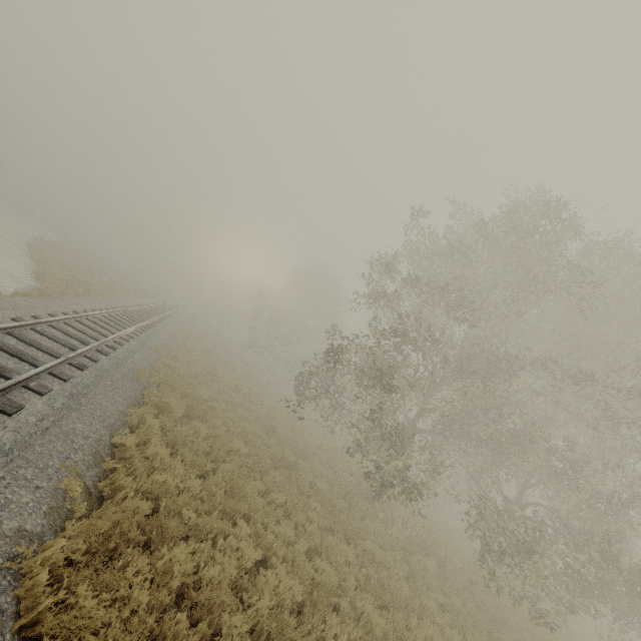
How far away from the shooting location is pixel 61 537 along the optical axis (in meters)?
4.51

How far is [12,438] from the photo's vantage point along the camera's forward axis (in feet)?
17.1

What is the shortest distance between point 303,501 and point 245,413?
7616 mm

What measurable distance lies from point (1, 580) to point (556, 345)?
18.9m

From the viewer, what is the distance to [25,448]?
17.5 ft

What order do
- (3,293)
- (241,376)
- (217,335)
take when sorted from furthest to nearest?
(217,335) > (241,376) > (3,293)

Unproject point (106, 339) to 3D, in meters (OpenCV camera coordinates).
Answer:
(-8.21, 0.71, 12.31)

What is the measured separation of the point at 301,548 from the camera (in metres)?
7.95

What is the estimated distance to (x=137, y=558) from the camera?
496cm

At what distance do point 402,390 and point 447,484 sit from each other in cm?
439

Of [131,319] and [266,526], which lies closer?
[266,526]

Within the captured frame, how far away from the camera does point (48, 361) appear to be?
8.34m

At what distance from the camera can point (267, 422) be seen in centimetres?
1784

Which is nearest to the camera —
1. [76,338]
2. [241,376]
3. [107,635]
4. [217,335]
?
[107,635]

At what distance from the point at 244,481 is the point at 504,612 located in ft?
34.3

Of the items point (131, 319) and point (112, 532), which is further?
point (131, 319)

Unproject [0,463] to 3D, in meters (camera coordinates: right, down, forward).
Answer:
(-4.71, 2.10, 4.72)

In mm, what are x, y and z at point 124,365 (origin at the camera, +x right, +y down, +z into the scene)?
(-7384, 1681, 12086)

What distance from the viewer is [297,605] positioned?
21.3 ft

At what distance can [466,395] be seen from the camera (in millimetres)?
11750

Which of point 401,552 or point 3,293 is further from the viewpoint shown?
point 3,293
